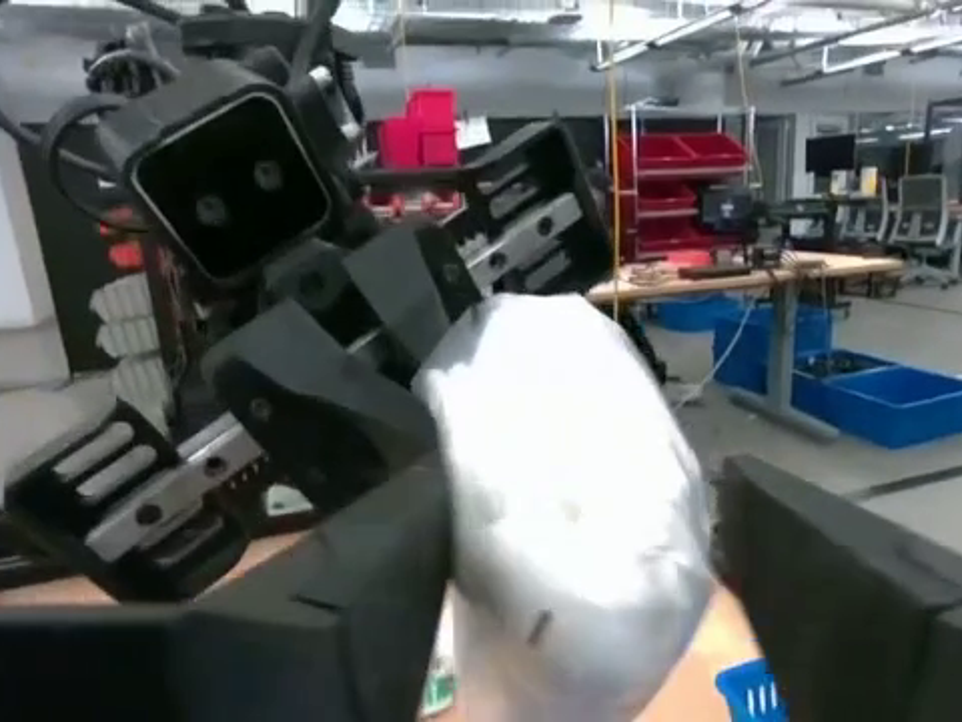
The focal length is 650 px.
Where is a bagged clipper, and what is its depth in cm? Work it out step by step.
Location: (578, 484)
Endpoints: (455, 523), (703, 487)
Apparent size = sqrt((703 - 455)**2 + (523 - 487)**2) = 251 px
Actual size ~ 3.6 cm
Distance from the camera = focal length * actual size / apparent size = 650 * 3.6 / 251 = 9.3 cm
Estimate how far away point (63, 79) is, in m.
4.210
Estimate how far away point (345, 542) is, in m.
0.072
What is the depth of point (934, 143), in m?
5.341
